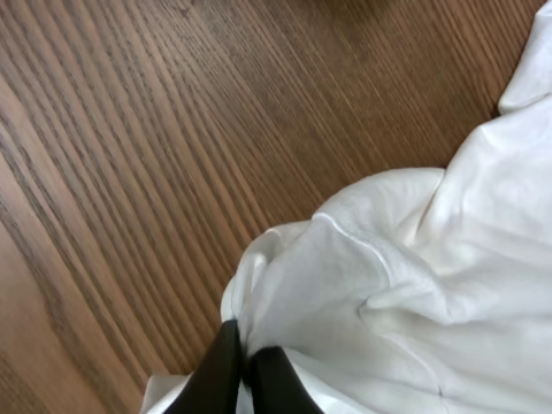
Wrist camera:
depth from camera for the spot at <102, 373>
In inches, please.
~7.2 inches.
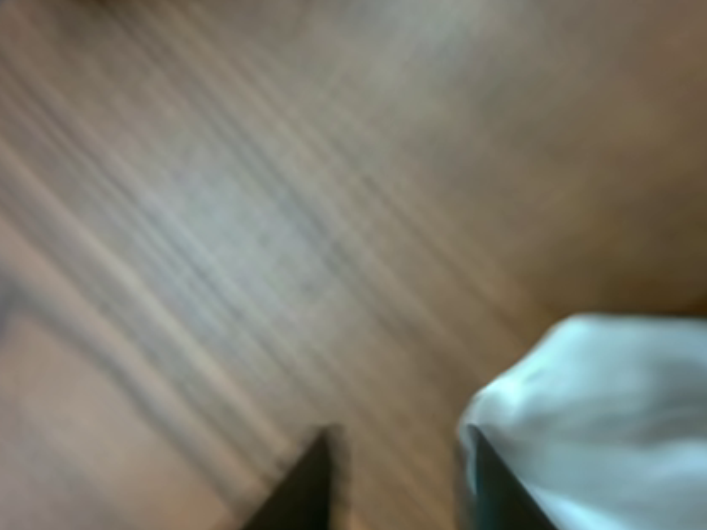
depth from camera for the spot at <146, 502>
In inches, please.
~7.4 inches.
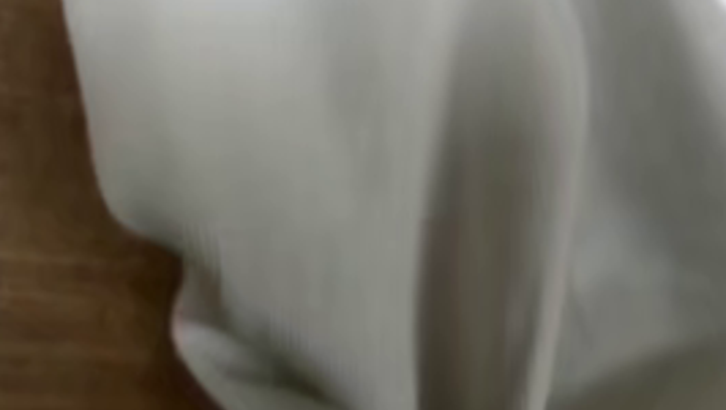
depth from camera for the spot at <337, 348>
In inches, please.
~3.9 inches.
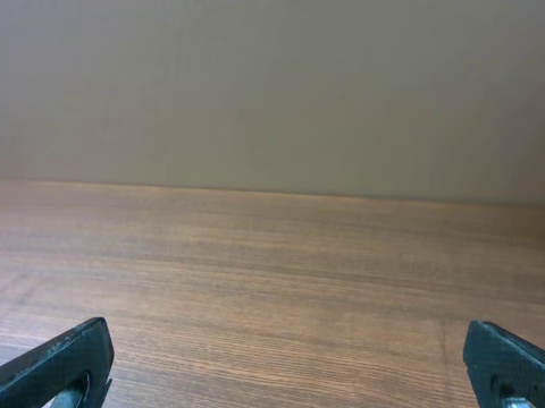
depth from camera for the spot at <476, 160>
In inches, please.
~21.6 inches.
